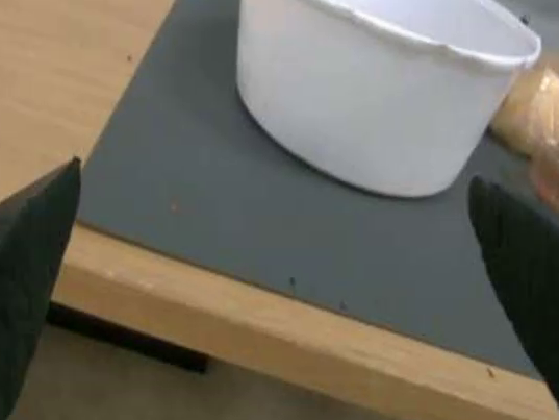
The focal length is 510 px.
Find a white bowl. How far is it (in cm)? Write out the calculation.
Pixel: (378, 66)
Edge pixels: (240, 0), (486, 123)
Size in pixels = sqrt((486 - 240)^2 + (123 - 0)^2) = 275 px
Physical size ≈ 18.5 cm
Distance from the camera = focal length * physical size / size in pixels = 510 * 18.5 / 275 = 34.3 cm
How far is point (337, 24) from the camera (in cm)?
30.9
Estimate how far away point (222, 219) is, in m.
0.302
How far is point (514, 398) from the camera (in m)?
0.262
